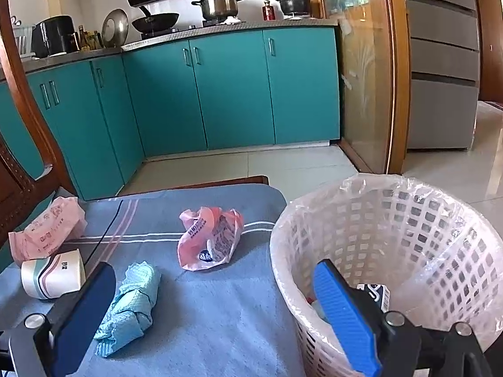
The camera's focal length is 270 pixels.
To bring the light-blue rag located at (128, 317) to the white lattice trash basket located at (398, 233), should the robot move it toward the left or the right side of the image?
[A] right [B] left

[A] right

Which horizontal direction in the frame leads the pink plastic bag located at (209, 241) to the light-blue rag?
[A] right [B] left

[B] left

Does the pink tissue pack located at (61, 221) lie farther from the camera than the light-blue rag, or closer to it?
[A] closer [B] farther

[B] farther

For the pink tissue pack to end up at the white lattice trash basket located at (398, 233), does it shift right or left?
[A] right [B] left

[A] right

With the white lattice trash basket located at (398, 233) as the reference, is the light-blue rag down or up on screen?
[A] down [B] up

[A] down

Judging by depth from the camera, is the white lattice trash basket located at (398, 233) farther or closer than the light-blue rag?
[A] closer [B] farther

[B] farther

